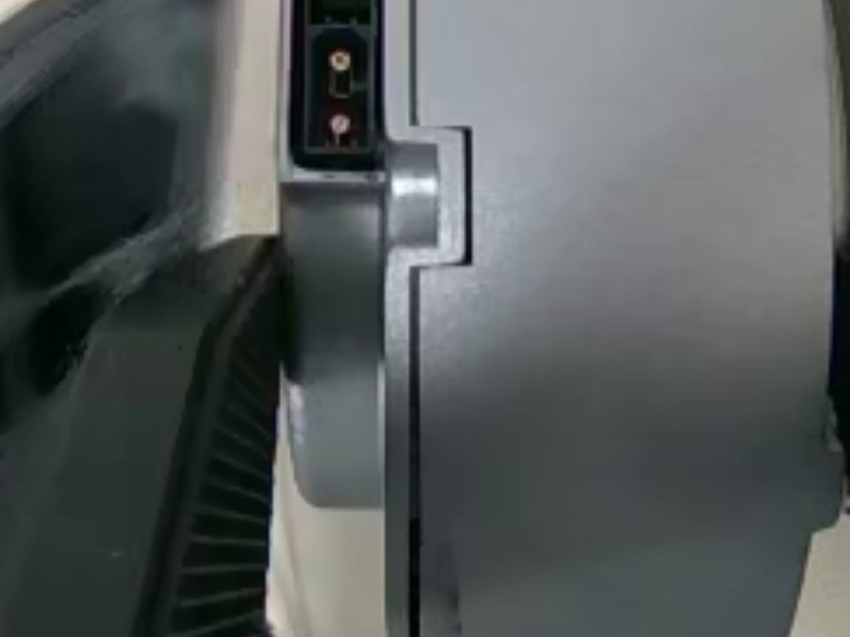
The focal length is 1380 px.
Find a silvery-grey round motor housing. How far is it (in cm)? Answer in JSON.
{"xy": [564, 169], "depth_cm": 8.2}
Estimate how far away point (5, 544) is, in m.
0.067
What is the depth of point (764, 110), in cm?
8.3
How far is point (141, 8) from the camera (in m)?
0.109
